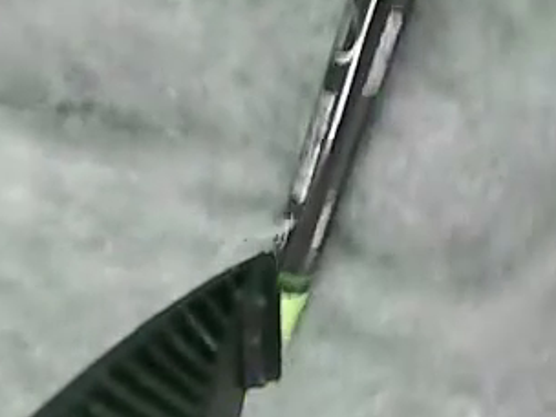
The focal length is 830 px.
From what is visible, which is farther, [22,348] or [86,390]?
[22,348]

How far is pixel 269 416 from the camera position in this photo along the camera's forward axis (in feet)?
0.689

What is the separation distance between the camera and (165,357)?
0.110m

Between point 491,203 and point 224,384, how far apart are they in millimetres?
75

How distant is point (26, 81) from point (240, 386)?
74mm

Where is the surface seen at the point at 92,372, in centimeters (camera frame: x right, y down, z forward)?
(-2.3, 2.0, 10.5)

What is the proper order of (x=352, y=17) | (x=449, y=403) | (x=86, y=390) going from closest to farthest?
(x=86, y=390), (x=352, y=17), (x=449, y=403)

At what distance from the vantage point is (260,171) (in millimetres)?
164

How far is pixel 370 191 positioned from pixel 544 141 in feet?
0.114

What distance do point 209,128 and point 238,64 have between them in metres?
0.016

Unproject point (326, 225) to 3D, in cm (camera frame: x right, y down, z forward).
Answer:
(1.0, 0.3, 16.7)

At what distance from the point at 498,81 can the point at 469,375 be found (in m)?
0.078

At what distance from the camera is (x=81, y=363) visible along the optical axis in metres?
0.206

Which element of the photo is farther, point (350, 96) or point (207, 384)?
point (350, 96)

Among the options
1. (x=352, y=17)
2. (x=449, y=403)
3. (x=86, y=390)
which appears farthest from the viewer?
(x=449, y=403)

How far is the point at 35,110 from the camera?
16.1 centimetres

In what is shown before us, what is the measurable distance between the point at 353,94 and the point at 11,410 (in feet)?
0.426

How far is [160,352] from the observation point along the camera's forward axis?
4.36 inches

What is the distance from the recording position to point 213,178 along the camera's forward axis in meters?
0.167

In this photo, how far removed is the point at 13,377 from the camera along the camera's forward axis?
21.1 cm

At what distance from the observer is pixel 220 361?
11.3 centimetres

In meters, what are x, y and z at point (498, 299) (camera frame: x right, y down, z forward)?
(0.047, 0.019, 0.179)

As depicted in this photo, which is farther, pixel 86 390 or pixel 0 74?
pixel 0 74
